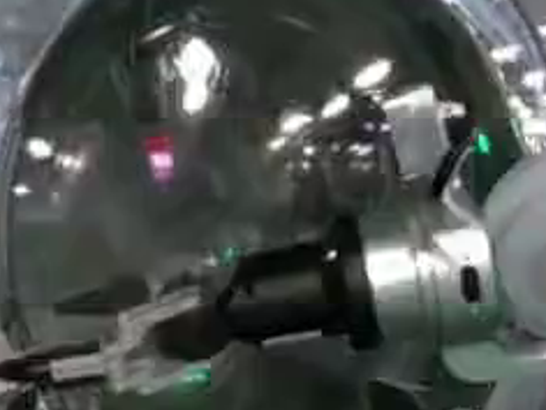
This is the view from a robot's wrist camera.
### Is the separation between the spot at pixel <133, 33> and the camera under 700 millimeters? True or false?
true

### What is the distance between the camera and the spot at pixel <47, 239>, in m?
Around 0.503 meters.

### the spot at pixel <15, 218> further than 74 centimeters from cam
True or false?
false

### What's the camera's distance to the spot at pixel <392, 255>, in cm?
It's 39.2 centimeters away.

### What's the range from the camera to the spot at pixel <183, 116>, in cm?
Looks like 55.2 centimeters.

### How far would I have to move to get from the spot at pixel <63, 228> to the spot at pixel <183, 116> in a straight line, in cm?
11.9 centimeters or so.

